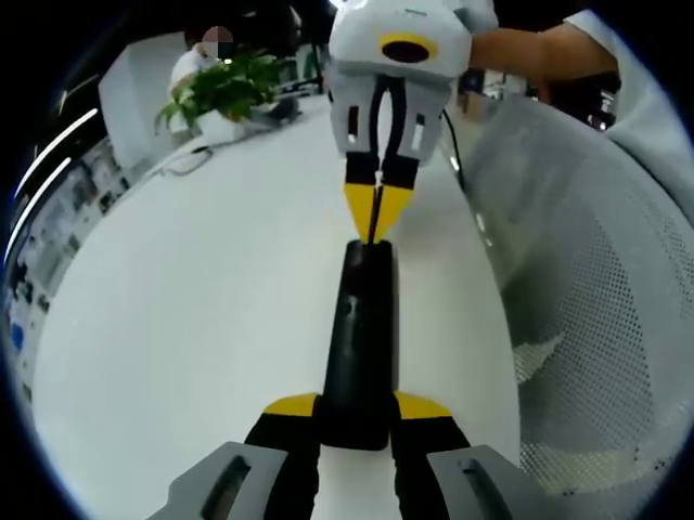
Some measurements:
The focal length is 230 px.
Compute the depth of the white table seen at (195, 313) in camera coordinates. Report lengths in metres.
0.162

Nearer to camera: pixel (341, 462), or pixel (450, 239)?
pixel (341, 462)

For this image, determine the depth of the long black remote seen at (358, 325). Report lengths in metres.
0.137

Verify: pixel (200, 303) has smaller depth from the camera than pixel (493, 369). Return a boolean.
False

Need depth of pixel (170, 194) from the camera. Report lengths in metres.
0.342

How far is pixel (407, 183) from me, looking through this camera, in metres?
0.146

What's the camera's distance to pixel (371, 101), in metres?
0.114

